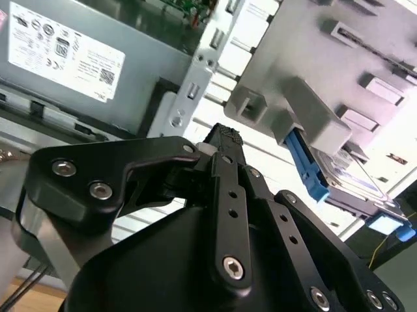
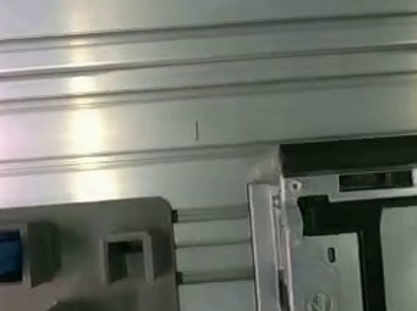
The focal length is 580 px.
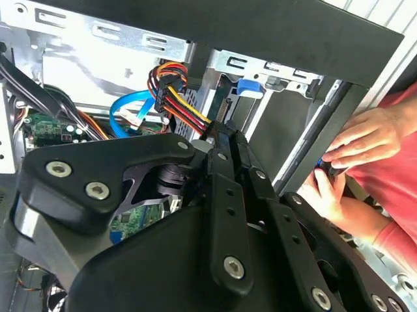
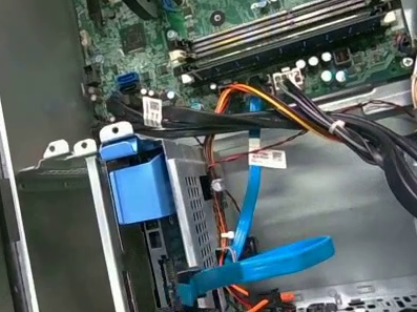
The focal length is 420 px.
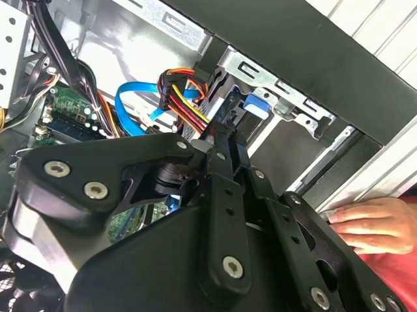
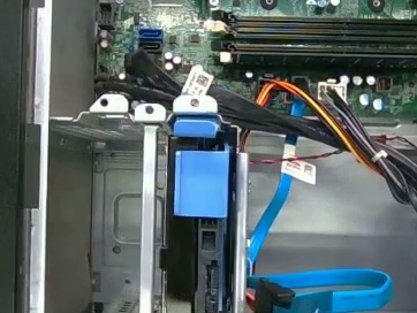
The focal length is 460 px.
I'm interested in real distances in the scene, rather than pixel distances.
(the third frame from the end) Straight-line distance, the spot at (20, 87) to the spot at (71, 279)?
About 12.6 centimeters.
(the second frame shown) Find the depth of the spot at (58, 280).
The depth is 36.0 centimeters.
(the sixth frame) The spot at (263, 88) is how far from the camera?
I'd say 29.1 centimeters.
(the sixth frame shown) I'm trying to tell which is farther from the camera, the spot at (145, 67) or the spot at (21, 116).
That would be the spot at (145, 67).
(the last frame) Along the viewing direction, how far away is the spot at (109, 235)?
Roughly 33.5 centimeters from the viewpoint.
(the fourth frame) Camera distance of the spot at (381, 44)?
Its depth is about 30.9 centimeters.
